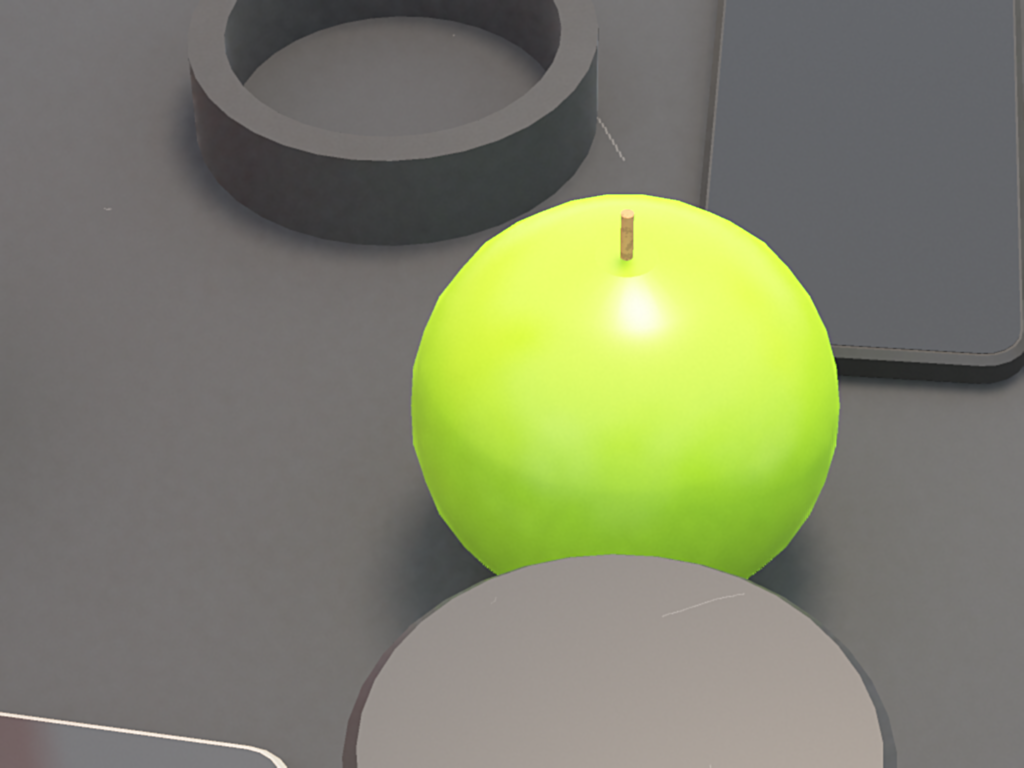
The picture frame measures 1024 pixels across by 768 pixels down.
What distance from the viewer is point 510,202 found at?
683mm

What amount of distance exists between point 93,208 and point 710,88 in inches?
5.62

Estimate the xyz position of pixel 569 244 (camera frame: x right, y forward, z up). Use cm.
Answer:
(1.1, 56.8, 2.6)

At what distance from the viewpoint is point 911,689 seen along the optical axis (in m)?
0.58

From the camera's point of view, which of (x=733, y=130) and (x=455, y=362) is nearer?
(x=455, y=362)

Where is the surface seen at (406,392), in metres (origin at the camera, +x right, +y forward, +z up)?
(-0.022, 0.647, -0.002)

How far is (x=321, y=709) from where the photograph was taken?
584 millimetres

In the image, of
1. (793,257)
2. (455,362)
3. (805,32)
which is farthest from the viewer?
(805,32)

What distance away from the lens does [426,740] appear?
0.41m

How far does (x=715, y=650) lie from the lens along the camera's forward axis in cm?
42.6

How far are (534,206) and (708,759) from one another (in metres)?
0.29

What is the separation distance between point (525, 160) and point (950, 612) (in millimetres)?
147

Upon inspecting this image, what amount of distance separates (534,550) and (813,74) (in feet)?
0.62

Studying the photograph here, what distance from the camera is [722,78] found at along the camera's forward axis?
2.329ft

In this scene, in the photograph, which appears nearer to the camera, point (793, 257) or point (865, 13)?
point (793, 257)

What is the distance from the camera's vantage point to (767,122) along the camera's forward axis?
0.70m

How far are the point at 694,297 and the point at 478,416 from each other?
0.146 ft

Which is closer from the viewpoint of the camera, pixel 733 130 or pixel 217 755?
pixel 217 755

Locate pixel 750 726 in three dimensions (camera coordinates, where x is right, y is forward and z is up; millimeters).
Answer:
(32, 416, -46)

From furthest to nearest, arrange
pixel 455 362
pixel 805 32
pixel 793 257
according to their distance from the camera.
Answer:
pixel 805 32, pixel 793 257, pixel 455 362

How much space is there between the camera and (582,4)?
70.5cm

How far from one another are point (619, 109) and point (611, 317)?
169mm

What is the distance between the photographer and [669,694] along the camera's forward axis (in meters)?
0.42
